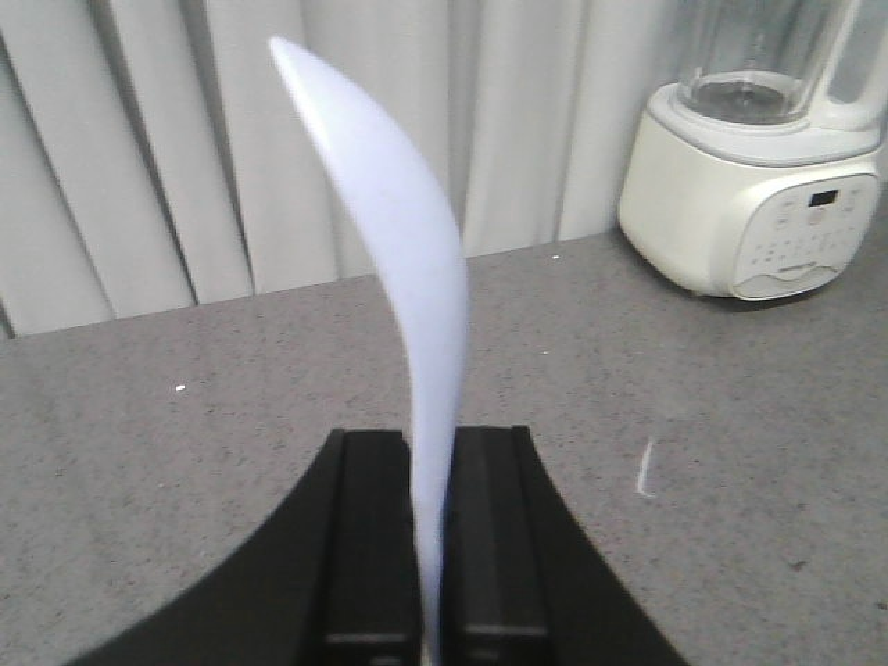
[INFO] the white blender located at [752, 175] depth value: 61.4 cm
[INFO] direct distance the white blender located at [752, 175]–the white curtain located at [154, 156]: 53.6 cm
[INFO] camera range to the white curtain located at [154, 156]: 62.4 cm
